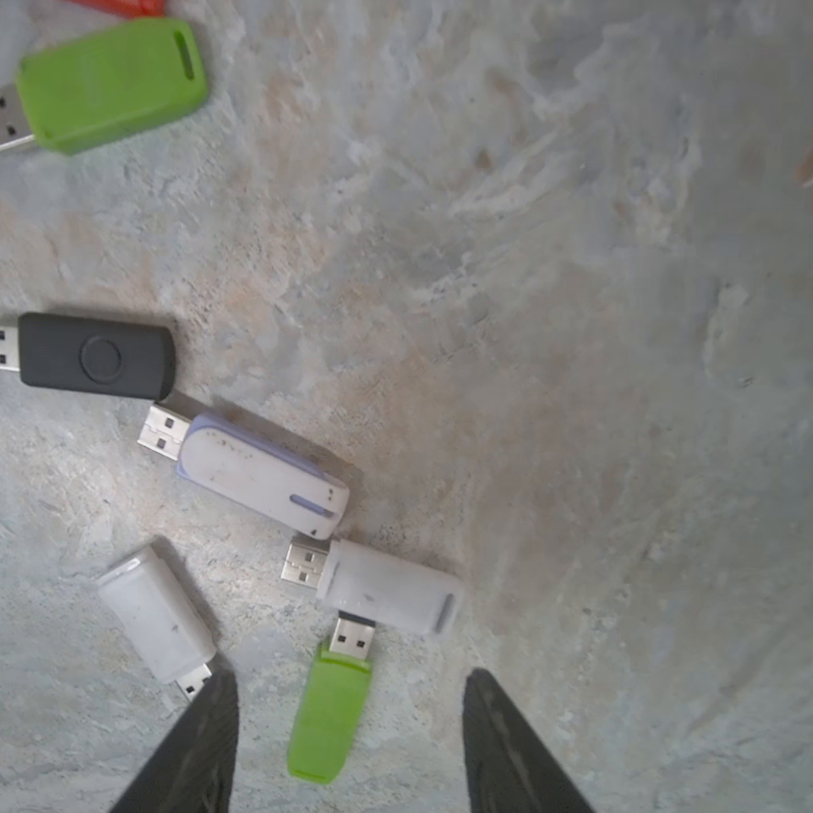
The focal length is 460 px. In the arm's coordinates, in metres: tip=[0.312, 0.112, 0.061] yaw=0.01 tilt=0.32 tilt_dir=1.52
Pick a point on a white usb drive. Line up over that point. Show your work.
White usb drive: at (237, 464)
Where the gripper would land: (347, 582)
Error right in the picture ≈ -0.032 m
Error up in the picture ≈ 0.034 m
Picture right, in the arm's axes = (cos(yaw), sin(yaw)) = (cos(0.01), sin(0.01)) = (1.000, 0.010)
Picture up, in the arm's axes = (-sin(yaw), cos(yaw)) = (-0.010, 1.000)
Move = error right × picture right + error up × picture up = -0.032 × (1.000, 0.010) + 0.034 × (-0.010, 1.000) = (-0.032, 0.034) m
Goal = tip + move = (0.312, 0.112) + (-0.032, 0.034) = (0.280, 0.146) m
Length of the move = √((-0.032)² + 0.034²) = 0.047 m
Lined up to begin with (within 0.02 m)? 0.047 ≥ 0.02, so no
